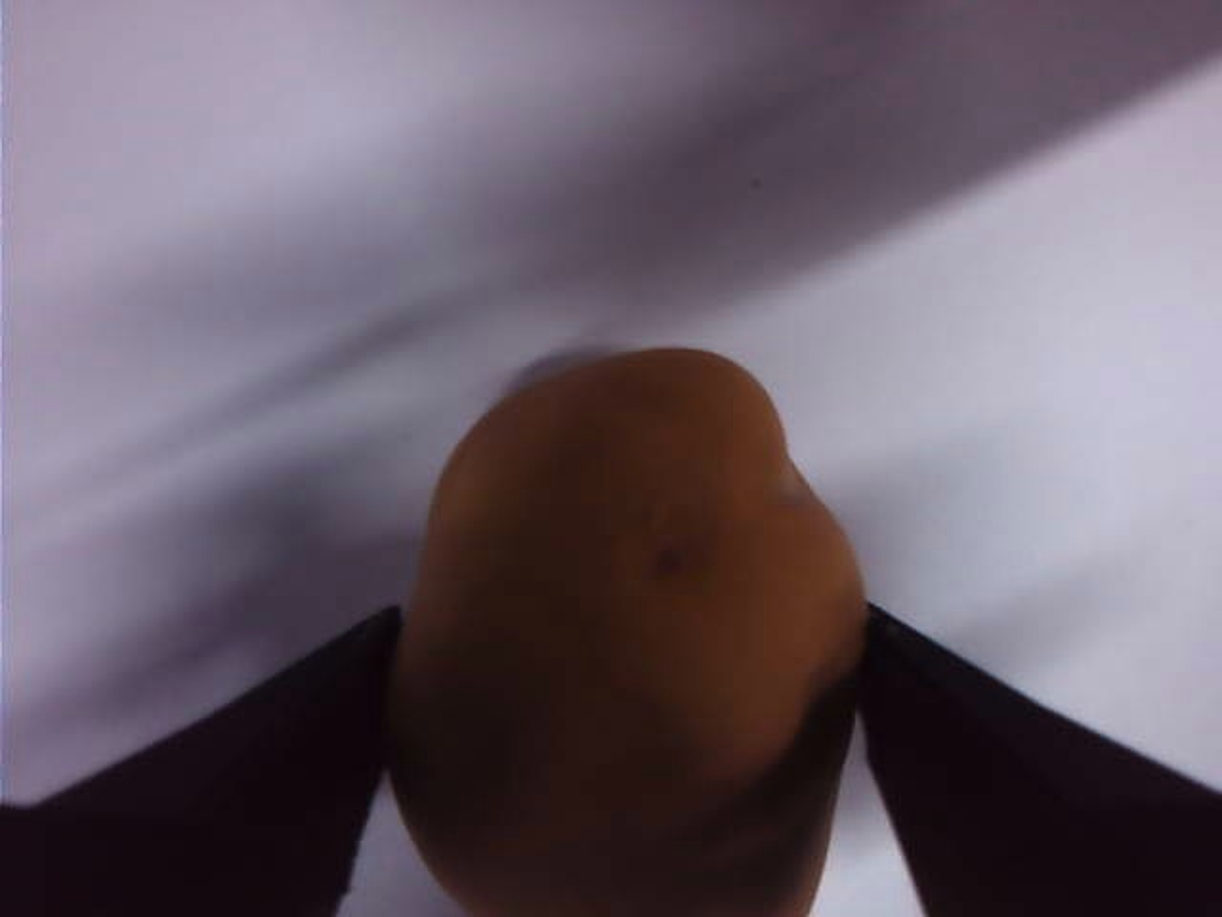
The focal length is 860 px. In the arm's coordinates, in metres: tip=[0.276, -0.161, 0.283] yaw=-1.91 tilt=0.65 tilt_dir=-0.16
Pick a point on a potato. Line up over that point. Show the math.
Potato: at (642, 629)
Where the gripper would land: (625, 635)
Error right in the image ~ 0.007 m
Error up in the image ~ -0.003 m
Image right, in the arm's axes = (cos(yaw), sin(yaw)) = (cos(-1.91), sin(-1.91)) = (-0.333, -0.943)
Image up, in the arm's axes = (-sin(yaw), cos(yaw)) = (0.943, -0.333)
Move = error right * image right + error up * image up = 0.007 * (-0.333, -0.943) + (-0.003) * (0.943, -0.333) = (-0.005, -0.006) m
New position = tip + move = (0.276, -0.161) + (-0.005, -0.006) = (0.271, -0.167) m
Length of the move = sqrt((-0.005)**2 + (-0.006)**2) = 0.008 m
Lined up before the move (within 0.02 m)? 0.008 < 0.02, so yes
